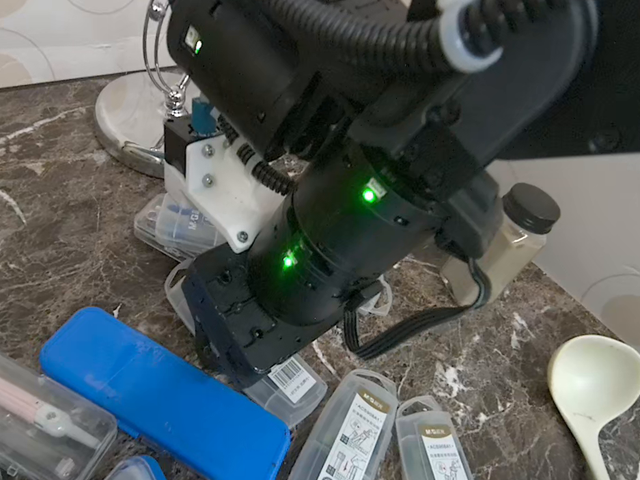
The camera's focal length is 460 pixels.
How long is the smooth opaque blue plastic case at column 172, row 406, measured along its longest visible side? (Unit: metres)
Estimated 0.157 m.
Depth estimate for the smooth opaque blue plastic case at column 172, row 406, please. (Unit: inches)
The smooth opaque blue plastic case at column 172, row 406 sits about 10.8 in away.
